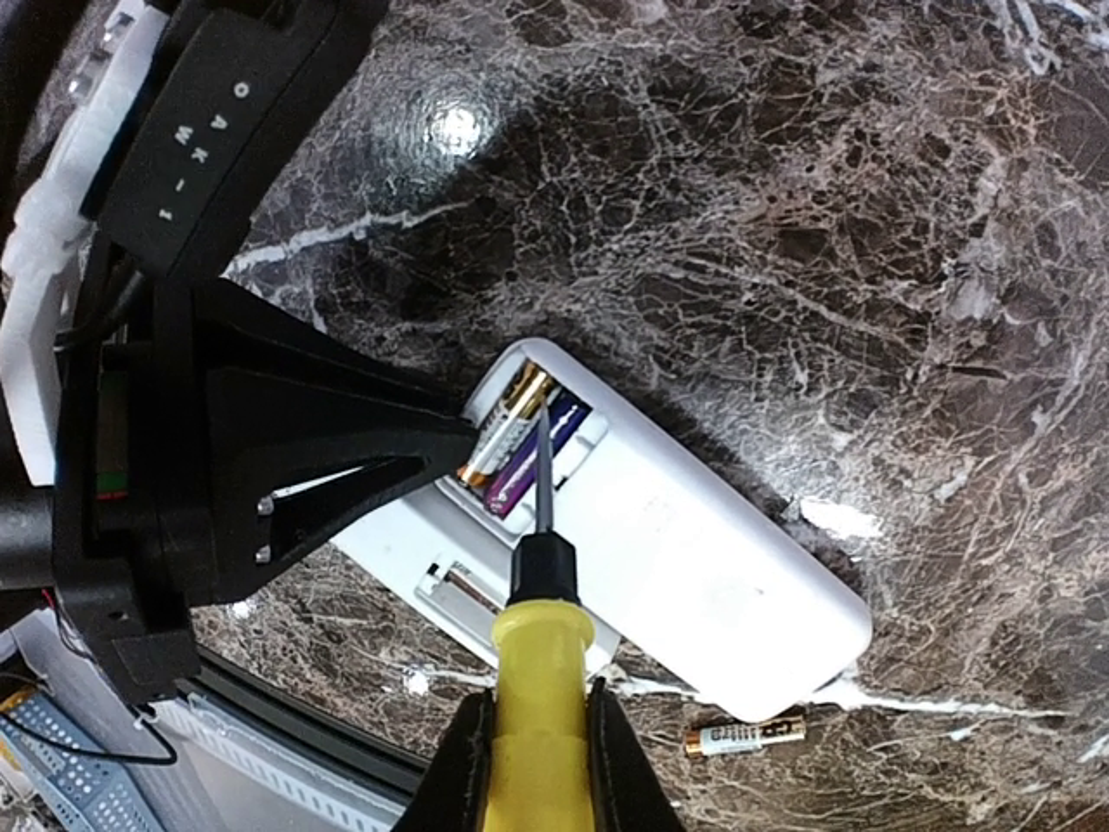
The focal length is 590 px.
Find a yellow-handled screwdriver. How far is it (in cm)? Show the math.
Location: (544, 628)
Opposite edges: (498, 617), (590, 617)
Size in the image = 590 - 498 = 92 px
Physical size ≈ 1.6 cm
Distance from the camera = focal length · physical size / size in the image = 590 · 1.6 / 92 = 10.3 cm
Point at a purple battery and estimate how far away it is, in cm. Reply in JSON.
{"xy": [513, 481], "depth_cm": 16.6}
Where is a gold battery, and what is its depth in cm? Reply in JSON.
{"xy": [737, 737], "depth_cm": 17.8}
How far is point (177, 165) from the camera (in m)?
0.062
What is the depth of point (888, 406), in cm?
13.7
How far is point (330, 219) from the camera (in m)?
0.170
